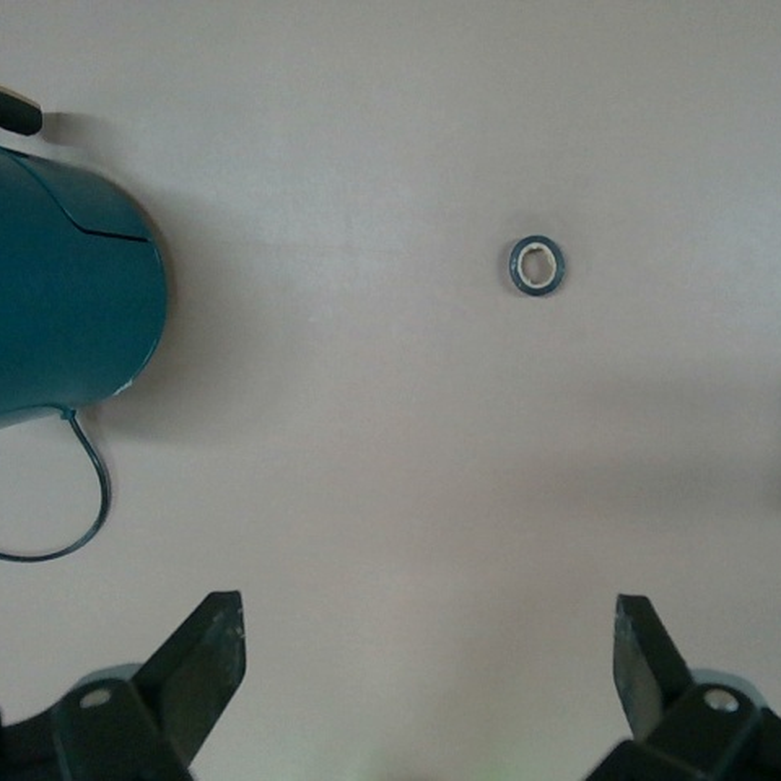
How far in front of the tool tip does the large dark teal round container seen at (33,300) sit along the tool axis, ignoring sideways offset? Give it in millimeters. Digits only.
266

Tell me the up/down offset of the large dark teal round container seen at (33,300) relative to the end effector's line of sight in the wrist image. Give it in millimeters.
up by 105

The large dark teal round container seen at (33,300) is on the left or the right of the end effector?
left

